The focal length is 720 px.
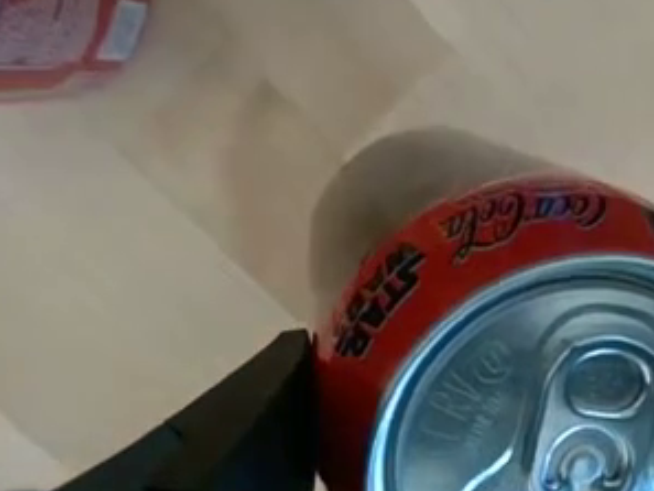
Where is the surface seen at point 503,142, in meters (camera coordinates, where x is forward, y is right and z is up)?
(0.220, 0.055, 0.032)

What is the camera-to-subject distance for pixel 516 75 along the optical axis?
0.704 ft

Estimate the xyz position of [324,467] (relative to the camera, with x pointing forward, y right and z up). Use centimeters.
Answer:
(9.3, 0.0, -2.9)

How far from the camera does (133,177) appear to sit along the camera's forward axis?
0.770 feet

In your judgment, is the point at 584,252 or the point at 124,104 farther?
the point at 124,104

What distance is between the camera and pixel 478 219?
0.281ft

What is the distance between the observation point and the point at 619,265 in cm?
7.8

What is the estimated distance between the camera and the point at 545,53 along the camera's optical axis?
212mm

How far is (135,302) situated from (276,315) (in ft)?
0.145

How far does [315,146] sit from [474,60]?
0.055 m

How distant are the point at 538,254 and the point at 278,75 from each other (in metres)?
0.158

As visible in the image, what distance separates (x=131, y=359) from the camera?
24.8 cm

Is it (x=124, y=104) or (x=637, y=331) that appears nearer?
(x=637, y=331)

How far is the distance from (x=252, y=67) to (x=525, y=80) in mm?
82

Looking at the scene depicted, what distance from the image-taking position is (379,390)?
0.082 meters

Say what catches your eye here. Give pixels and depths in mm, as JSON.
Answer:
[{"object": "red cola can", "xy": [551, 417], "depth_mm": 83}]

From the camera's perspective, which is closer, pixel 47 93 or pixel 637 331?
pixel 637 331

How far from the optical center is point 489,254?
3.18 inches
